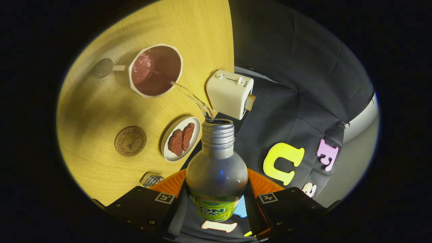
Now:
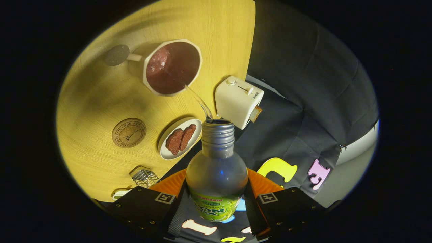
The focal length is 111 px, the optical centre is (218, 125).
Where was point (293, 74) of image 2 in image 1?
[279, 58]
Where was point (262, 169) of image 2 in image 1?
[269, 157]
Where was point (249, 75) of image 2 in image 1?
[237, 66]
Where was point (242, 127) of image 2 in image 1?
[240, 118]
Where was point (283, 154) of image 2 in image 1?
[287, 138]
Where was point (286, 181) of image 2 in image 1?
[296, 165]
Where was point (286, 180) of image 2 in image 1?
[295, 164]
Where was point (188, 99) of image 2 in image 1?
[180, 99]
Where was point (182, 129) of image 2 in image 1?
[181, 129]
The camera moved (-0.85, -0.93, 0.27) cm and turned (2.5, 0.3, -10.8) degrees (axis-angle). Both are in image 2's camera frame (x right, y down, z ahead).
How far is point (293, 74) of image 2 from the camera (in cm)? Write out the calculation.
Match in image 1: (279, 58)
Lens distortion: too large to triangulate
Depth ~ 65.2 cm
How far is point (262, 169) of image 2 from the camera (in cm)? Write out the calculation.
Match in image 1: (269, 157)
Lens distortion: too large to triangulate
Depth ~ 64.0 cm
